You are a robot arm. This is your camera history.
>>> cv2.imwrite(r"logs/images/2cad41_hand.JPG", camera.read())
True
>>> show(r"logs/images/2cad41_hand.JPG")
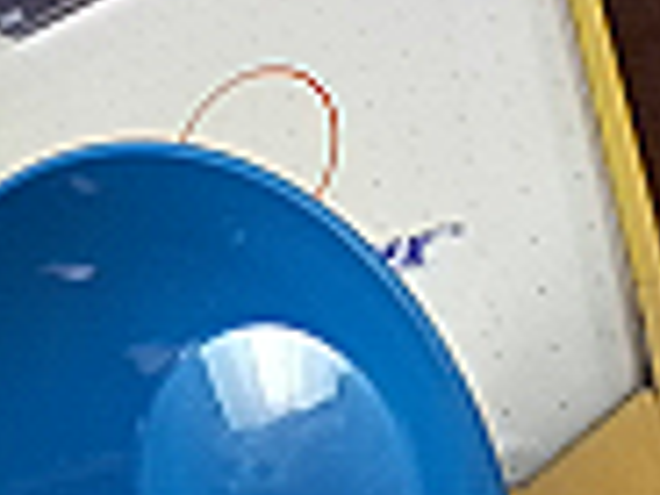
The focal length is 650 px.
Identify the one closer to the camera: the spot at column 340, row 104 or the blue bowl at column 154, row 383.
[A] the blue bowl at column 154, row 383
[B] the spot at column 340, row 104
A
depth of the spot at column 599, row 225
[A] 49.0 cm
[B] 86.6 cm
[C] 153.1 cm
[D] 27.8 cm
D
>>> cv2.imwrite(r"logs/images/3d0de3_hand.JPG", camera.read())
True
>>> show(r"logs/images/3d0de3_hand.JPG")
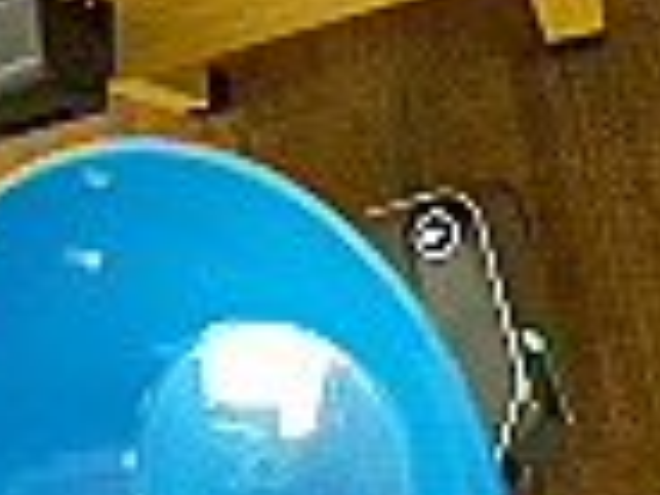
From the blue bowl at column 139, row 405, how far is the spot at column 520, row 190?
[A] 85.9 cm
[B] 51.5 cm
A
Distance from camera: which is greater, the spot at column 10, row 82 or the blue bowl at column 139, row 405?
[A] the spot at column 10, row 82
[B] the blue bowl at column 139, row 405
A
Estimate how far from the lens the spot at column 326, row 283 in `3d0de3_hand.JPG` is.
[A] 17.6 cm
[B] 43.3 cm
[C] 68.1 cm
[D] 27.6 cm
A
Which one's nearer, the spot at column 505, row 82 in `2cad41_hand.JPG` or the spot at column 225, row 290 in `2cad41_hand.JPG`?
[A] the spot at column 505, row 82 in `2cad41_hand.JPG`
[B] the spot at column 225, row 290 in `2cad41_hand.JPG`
B
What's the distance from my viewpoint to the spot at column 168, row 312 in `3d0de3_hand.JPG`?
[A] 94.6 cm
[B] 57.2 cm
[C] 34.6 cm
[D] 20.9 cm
D
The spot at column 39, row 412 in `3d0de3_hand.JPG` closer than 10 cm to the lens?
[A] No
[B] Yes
A
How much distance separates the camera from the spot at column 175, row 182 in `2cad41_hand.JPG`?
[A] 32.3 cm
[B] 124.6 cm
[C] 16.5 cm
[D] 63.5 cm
C
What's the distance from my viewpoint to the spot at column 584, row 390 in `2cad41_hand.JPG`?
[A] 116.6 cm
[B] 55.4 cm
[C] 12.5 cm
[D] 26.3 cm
D
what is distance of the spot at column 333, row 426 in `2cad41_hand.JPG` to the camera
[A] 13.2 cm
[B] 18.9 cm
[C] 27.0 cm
B
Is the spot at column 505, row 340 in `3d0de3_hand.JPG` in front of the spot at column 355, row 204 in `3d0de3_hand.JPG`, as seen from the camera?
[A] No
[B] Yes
B
